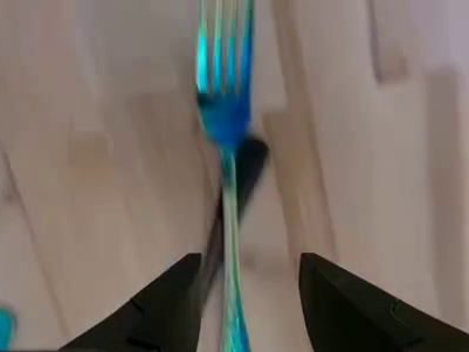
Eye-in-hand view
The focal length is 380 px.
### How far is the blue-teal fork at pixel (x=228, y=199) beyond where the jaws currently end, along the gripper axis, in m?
Approximately 0.086 m

